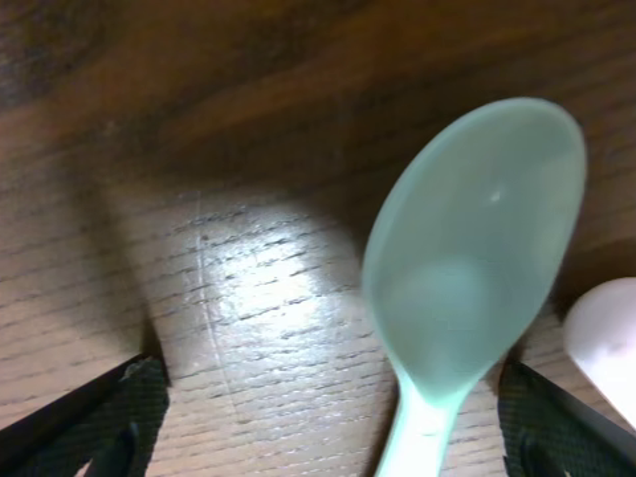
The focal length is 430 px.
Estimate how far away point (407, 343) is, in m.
0.08
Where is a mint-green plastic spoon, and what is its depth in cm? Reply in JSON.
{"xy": [478, 213], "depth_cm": 7.0}
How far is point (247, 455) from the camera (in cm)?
10.9
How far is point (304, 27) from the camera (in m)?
0.06
